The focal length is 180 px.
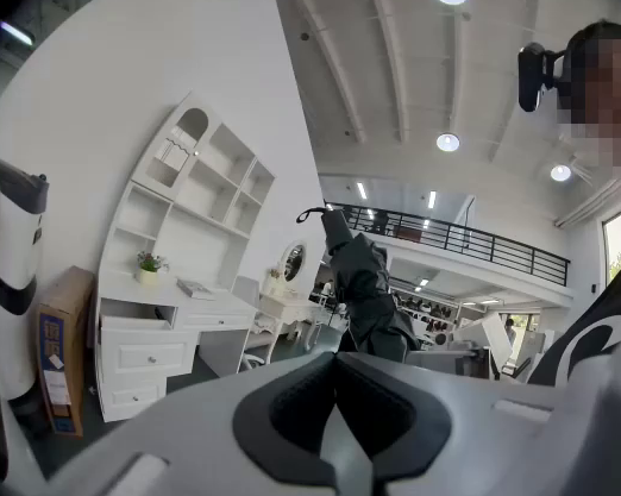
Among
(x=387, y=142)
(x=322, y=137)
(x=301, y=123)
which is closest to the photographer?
(x=301, y=123)

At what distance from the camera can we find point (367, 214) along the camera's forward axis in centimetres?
551.6

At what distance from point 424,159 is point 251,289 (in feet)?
19.461

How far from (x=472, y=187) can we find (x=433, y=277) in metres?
3.121

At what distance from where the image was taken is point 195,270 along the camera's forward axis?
58.83 inches

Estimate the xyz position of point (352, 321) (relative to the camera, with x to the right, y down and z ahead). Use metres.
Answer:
(0.045, 0.082, 0.183)

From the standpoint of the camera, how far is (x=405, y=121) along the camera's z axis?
4296mm

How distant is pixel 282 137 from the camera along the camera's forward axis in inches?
78.70

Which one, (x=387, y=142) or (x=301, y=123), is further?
(x=387, y=142)

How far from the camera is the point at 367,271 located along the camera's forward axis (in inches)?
7.27

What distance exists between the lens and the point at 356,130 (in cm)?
516.2

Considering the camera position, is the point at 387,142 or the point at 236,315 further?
the point at 387,142

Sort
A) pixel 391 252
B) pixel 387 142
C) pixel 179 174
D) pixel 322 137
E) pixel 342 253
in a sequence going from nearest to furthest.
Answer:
pixel 342 253 → pixel 179 174 → pixel 391 252 → pixel 387 142 → pixel 322 137

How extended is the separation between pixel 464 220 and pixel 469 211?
0.396m

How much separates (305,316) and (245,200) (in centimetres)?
170.3

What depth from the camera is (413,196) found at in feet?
17.928

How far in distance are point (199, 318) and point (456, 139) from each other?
17.508 ft

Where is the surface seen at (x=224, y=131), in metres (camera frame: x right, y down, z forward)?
(-0.686, -0.909, 1.248)

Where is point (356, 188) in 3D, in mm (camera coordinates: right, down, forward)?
(1627, -2204, 6299)

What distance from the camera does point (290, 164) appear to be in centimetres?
223.5

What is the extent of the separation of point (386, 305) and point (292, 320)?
7.149 feet

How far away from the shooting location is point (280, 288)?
242.0cm
